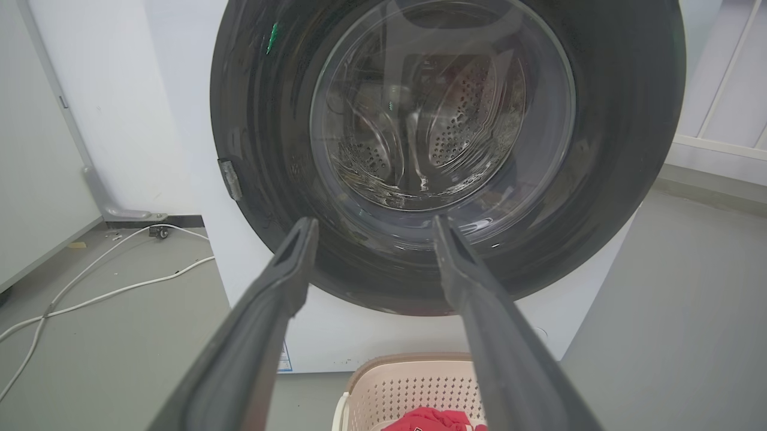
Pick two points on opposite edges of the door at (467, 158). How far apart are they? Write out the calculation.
True span ≈ 49.1 cm
Endpoints: (217, 158), (664, 158)
Span in pixels = 664 - 217 = 447 px
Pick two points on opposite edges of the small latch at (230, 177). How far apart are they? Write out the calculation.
True span ≈ 4.8 cm
Endpoints: (224, 160), (238, 201)
Span in pixels = √((238 - 224)² + (201 - 160)²) = 43 px
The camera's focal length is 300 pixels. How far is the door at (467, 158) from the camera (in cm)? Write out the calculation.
Depth = focal length × true span / span in pixels = 300 × 49.1 / 447 = 33.0 cm
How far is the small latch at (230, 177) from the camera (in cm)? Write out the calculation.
Depth = focal length × true span / span in pixels = 300 × 4.8 / 43 = 33.5 cm
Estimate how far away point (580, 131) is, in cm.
32.7
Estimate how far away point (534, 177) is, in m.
0.393
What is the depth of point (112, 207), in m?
1.014
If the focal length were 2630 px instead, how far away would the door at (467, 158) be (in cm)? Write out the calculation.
Depth = focal length × true span / span in pixels = 2630 × 49.1 / 447 = 288.9 cm
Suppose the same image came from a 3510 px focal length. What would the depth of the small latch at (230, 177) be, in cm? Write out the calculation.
Depth = focal length × true span / span in pixels = 3510 × 4.8 / 43 = 391.8 cm
